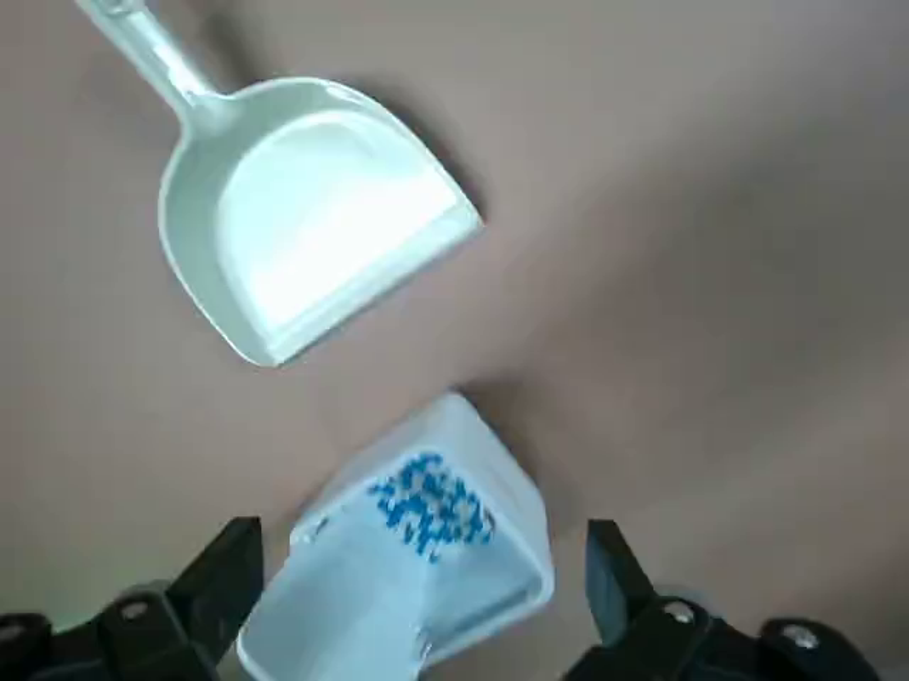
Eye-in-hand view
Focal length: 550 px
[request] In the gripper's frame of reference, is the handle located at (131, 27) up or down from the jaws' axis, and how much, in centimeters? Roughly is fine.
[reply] up: 23 cm
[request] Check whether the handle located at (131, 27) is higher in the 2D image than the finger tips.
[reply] yes
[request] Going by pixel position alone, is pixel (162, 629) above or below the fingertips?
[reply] below
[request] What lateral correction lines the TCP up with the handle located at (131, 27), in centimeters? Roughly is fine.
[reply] left: 21 cm
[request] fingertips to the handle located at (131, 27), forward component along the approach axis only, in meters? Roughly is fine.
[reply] 0.23 m
